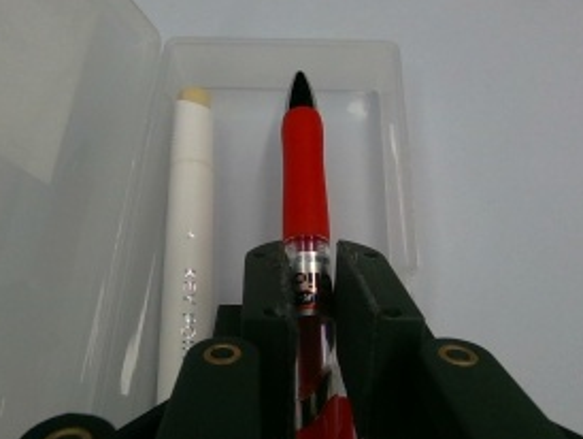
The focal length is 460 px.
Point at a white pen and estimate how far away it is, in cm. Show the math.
Pixel: (192, 218)
Edge pixels: (167, 243), (213, 245)
Size in the image = sqrt((213 - 167)^2 + (245 - 243)^2) = 46 px
Real size: about 1.3 cm
Distance = focal length * real size / size in the image = 460 * 1.3 / 46 = 13.0 cm
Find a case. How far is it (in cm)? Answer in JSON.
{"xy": [390, 154], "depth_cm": 14.7}
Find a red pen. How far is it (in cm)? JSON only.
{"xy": [305, 175], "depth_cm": 9.8}
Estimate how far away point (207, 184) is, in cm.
13.3
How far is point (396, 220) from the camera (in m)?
0.137
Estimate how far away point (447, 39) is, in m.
0.166
